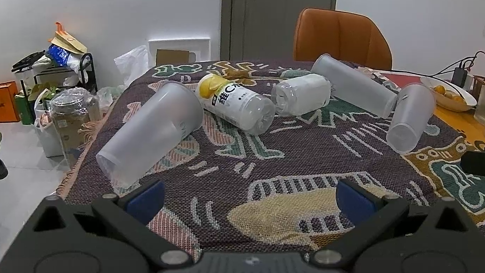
Tell me the width of the white bottle at 237,104 in the real world. Use centimeters.
=> 5.7
In terms of distance to the camera, which is greater: the patterned blanket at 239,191 or the white bottle at 237,104?
=> white bottle
